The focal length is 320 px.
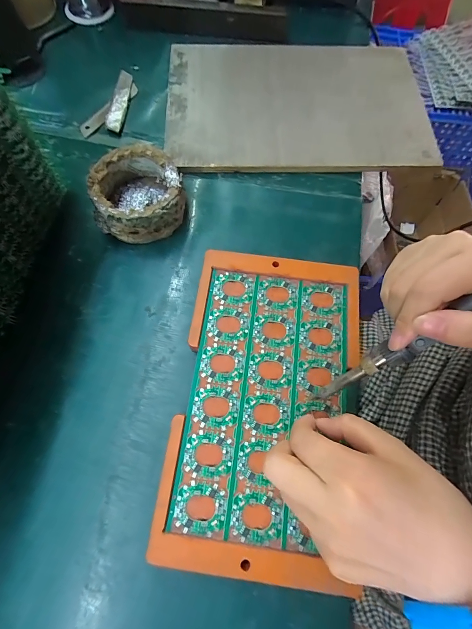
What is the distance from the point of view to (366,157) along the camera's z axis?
0.342 metres

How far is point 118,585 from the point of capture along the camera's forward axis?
0.698 feet

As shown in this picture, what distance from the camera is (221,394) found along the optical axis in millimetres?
249

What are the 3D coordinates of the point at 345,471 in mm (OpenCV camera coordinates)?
(58, 82, 167)

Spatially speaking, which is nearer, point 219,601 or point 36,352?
point 219,601

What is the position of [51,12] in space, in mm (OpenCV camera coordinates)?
(-242, -394, 415)

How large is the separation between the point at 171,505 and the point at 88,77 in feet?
1.597

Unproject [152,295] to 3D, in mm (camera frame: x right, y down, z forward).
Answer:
(-76, -17, 291)

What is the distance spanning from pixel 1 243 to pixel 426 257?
0.311 m

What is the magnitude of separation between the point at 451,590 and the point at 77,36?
64.0 centimetres

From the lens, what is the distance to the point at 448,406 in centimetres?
30.7

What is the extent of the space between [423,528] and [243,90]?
43.6 cm

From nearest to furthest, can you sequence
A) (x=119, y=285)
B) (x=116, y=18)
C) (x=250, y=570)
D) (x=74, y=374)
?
(x=250, y=570), (x=74, y=374), (x=119, y=285), (x=116, y=18)

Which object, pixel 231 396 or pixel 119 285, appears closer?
pixel 231 396

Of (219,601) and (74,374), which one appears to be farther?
(74,374)

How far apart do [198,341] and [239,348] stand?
3.4 cm

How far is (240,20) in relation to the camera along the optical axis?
0.399m

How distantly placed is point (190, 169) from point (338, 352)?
0.785 feet

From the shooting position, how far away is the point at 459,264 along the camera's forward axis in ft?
0.598

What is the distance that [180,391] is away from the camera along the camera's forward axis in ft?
0.853

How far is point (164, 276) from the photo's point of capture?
299mm

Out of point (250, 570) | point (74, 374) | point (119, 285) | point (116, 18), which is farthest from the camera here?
point (116, 18)

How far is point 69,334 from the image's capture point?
0.276 m
